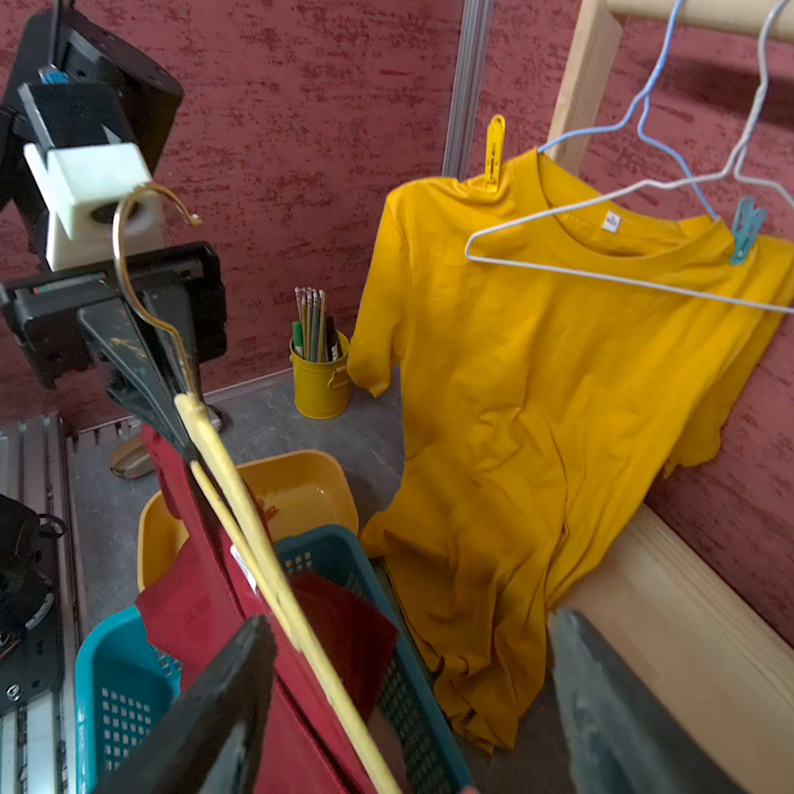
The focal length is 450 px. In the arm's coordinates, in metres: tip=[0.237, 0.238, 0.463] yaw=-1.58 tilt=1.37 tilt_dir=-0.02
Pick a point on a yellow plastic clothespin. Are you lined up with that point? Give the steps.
Yellow plastic clothespin: pixel (497, 122)
Going straight down, the gripper lands at: (385, 764)
Error right in the picture ≈ 0.068 m
Error up in the picture ≈ 0.391 m
Picture right, in the arm's axes = (cos(yaw), sin(yaw)) = (cos(-1.58), sin(-1.58)) = (-0.009, -1.000)
Picture up, in the arm's axes = (-sin(yaw), cos(yaw)) = (1.000, -0.009)
Move = error right × picture right + error up × picture up = 0.068 × (-0.009, -1.000) + 0.391 × (1.000, -0.009) = (0.390, -0.072) m
Target = tip + move = (0.237, 0.238) + (0.390, -0.072) = (0.627, 0.166) m
Distance to move = √(0.390² + (-0.072)²) = 0.397 m
Lined up (within 0.02 m)? 0.397 ≥ 0.02, so no
